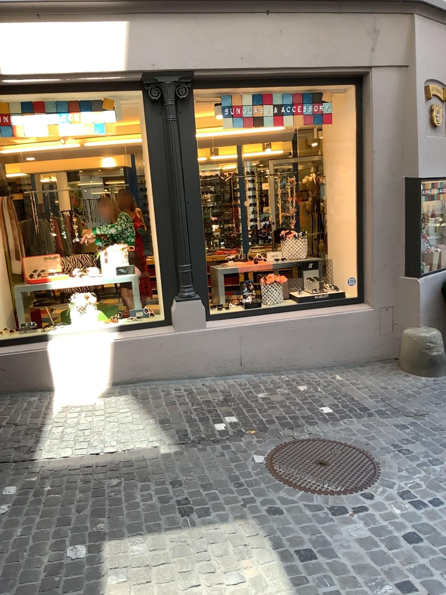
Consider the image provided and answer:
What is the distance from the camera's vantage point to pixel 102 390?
4.57 meters

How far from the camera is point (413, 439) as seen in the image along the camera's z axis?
3541mm

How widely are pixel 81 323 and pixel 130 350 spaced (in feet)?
1.74

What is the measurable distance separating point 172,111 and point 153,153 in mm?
401

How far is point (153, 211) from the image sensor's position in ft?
15.1

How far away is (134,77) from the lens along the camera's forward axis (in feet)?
13.8

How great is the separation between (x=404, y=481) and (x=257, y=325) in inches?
85.9

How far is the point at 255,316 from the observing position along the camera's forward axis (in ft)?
16.3

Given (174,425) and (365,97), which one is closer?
(174,425)

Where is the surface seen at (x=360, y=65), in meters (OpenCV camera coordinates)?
(1.26, -2.14, 4.61)

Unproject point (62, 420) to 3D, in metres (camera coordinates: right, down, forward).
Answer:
(-1.28, 0.99, 3.95)

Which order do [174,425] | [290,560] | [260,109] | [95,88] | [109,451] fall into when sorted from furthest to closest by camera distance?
1. [260,109]
2. [95,88]
3. [174,425]
4. [109,451]
5. [290,560]

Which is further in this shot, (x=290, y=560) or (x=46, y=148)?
(x=46, y=148)

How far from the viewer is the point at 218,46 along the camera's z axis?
14.1ft

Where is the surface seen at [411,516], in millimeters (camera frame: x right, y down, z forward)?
(997, 1172, 2645)

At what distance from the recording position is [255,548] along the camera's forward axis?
2.39 m

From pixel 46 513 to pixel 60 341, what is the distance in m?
2.03

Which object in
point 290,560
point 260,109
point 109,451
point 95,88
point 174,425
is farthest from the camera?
point 260,109

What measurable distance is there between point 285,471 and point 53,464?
1522mm

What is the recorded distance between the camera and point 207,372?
16.0 ft

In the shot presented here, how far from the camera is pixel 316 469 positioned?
3135mm

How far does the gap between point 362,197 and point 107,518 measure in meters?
3.71

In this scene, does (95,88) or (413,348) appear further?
(413,348)
